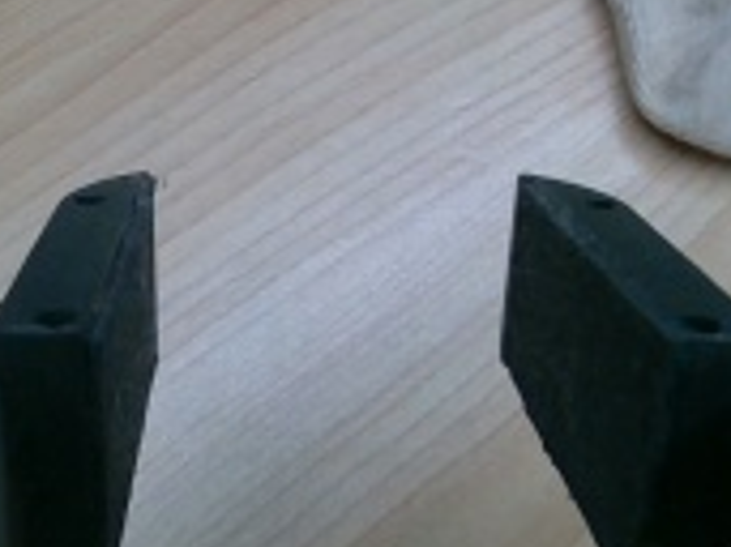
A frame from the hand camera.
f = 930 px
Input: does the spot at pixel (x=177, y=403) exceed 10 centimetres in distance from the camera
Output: Yes.
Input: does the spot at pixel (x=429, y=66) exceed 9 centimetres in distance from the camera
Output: Yes.
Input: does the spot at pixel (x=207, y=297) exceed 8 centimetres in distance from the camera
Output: Yes.
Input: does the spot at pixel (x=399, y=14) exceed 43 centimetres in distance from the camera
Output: No.
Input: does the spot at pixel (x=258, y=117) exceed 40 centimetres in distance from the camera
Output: No.
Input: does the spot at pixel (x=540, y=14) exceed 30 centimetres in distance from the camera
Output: No.
